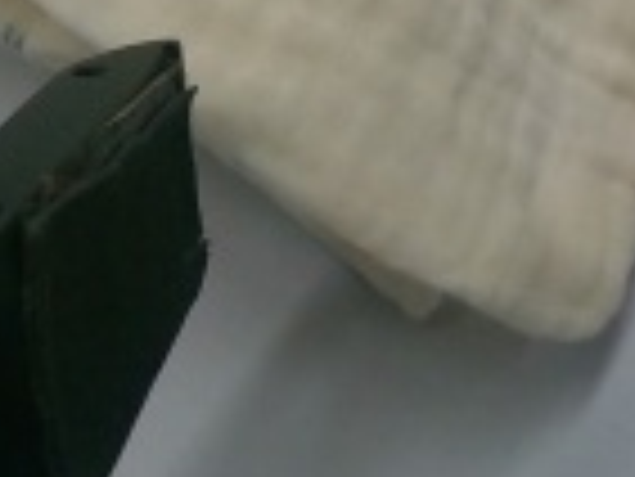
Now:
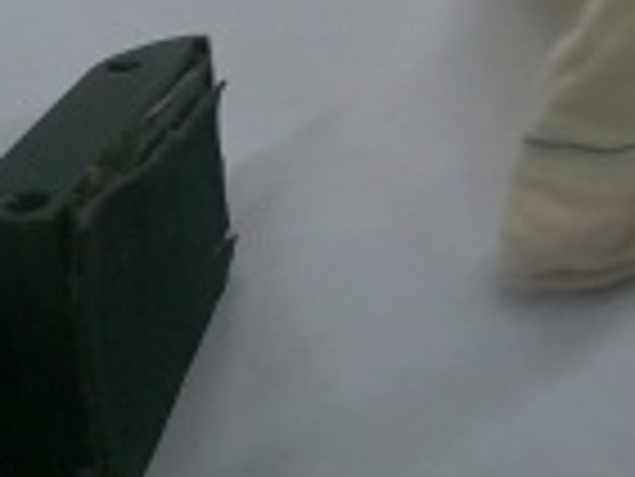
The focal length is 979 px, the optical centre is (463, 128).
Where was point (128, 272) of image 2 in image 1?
on the gripper
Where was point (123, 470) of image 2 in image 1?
on the gripper
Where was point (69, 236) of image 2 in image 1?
on the gripper
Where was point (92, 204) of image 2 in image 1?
on the gripper
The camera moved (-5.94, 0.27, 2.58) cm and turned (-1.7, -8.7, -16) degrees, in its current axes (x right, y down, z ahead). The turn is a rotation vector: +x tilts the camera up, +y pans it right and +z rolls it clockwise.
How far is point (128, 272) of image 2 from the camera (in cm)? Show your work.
Match in image 1: it moves with the camera, so can't triangulate
Estimated depth: about 7.3 cm
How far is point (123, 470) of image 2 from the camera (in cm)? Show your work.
Match in image 1: it moves with the camera, so can't triangulate
Estimated depth: about 7.0 cm
